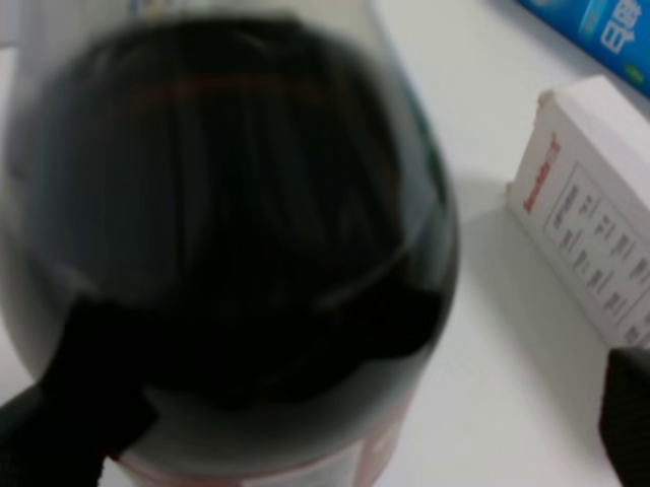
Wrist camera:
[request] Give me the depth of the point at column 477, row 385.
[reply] 239 millimetres.
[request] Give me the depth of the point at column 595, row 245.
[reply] 240 millimetres.
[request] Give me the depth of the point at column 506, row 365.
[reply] 244 millimetres.
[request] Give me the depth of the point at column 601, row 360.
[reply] 249 millimetres.
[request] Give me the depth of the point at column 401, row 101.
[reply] 325 millimetres.
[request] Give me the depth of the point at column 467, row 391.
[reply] 237 millimetres.
